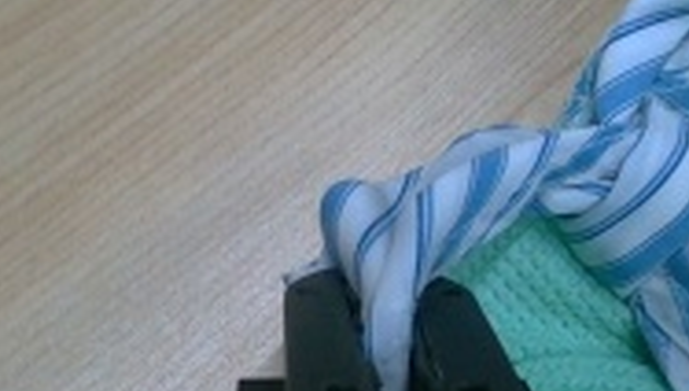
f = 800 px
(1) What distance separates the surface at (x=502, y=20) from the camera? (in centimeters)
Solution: The estimated depth of the surface at (x=502, y=20) from the camera is 16.3 cm.
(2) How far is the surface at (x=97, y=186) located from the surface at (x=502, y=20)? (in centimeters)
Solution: Measured point to point, the surface at (x=97, y=186) and the surface at (x=502, y=20) are 8.4 cm apart.
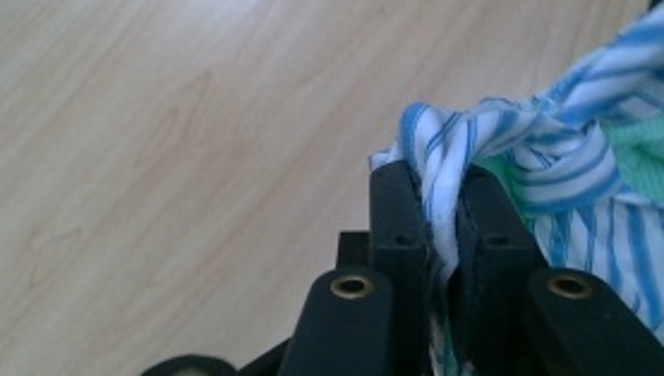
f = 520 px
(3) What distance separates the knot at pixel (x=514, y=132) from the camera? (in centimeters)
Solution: The estimated depth of the knot at pixel (x=514, y=132) from the camera is 9.5 cm.
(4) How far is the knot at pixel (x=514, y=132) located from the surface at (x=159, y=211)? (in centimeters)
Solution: Measured point to point, the knot at pixel (x=514, y=132) and the surface at (x=159, y=211) are 18.9 cm apart.
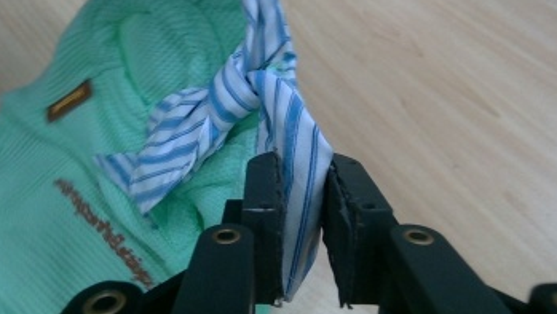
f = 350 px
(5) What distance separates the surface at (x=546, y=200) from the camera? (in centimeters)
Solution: The estimated depth of the surface at (x=546, y=200) from the camera is 22.8 cm.
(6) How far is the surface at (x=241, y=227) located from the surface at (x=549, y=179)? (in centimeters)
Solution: Measured point to point, the surface at (x=241, y=227) and the surface at (x=549, y=179) are 25.2 cm apart.
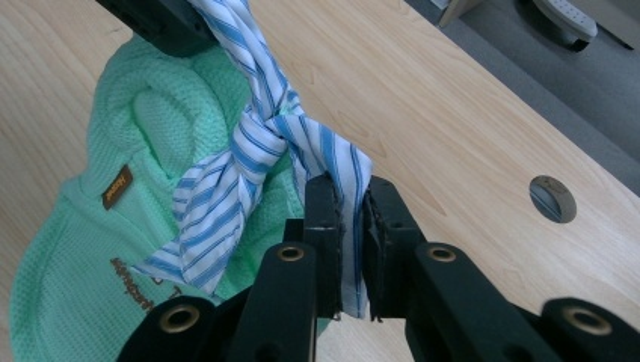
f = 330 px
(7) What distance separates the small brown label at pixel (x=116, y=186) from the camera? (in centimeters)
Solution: The estimated depth of the small brown label at pixel (x=116, y=186) from the camera is 13.5 cm.
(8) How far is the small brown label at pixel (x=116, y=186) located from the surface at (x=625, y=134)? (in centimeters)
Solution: Measured point to point, the small brown label at pixel (x=116, y=186) and the surface at (x=625, y=134) are 159.0 cm apart.
